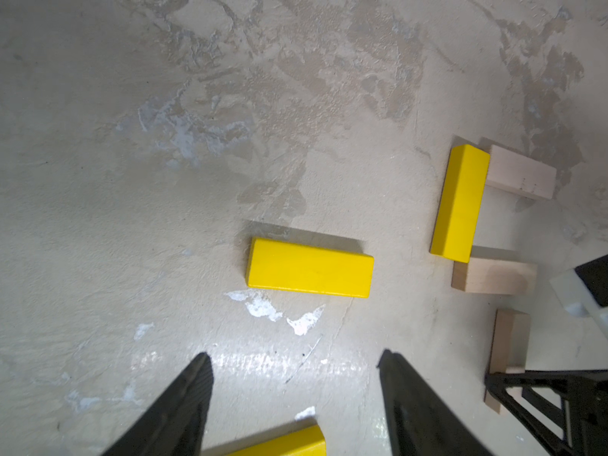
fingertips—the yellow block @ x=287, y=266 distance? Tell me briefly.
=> About 8.0 centimetres from the yellow block @ x=287, y=266.
